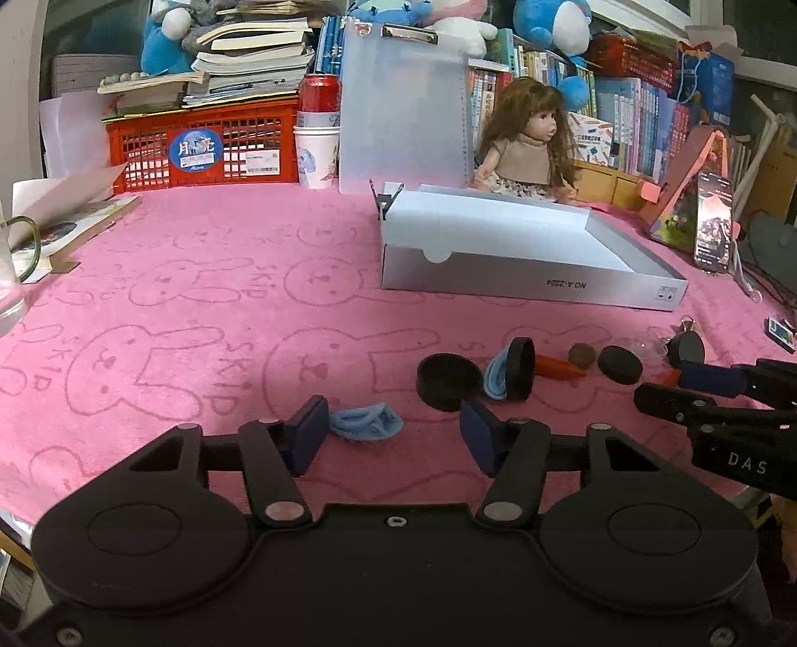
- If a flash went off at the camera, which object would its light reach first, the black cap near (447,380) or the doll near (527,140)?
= the black cap
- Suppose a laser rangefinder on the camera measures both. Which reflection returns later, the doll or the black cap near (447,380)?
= the doll
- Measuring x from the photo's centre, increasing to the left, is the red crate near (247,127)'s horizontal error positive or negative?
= positive
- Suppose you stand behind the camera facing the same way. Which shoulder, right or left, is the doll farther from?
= left
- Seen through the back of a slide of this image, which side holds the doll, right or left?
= left
